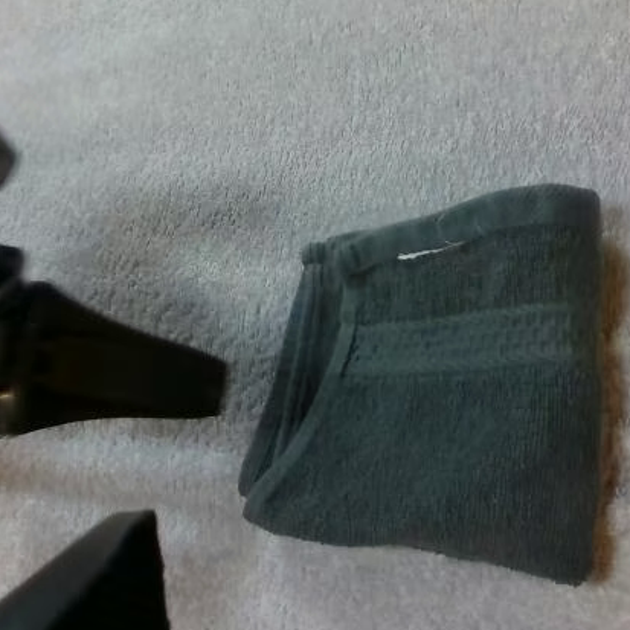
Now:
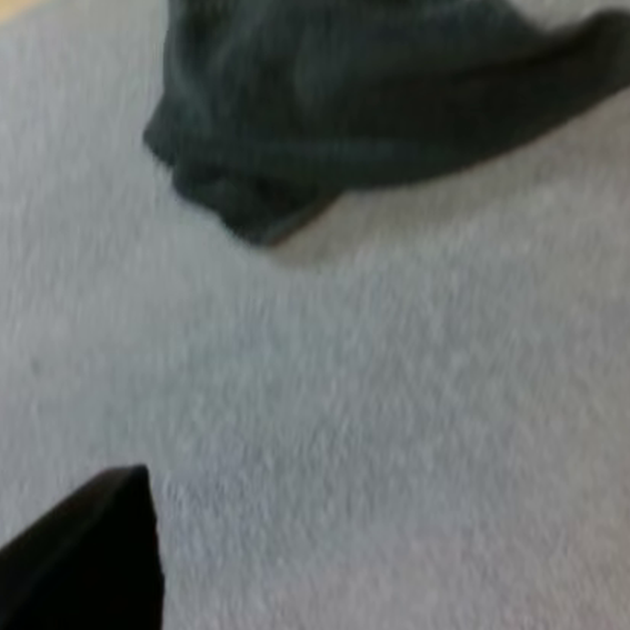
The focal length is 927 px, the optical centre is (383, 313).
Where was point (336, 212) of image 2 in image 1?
out of view
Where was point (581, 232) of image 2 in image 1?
out of view
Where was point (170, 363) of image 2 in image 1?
[581, 1]
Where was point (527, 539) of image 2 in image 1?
out of view
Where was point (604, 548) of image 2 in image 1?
out of view
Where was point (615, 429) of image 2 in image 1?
out of view
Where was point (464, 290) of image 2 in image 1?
out of view
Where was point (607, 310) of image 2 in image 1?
out of view
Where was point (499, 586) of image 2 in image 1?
out of view
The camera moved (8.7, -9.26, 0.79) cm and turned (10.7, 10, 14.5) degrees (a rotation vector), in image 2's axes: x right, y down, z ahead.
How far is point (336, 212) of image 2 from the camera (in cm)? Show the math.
In image 1: out of view, so can't triangulate
Depth ~ 43.8 cm
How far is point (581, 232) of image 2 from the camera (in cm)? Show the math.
In image 1: out of view, so can't triangulate
Depth ~ 38.7 cm
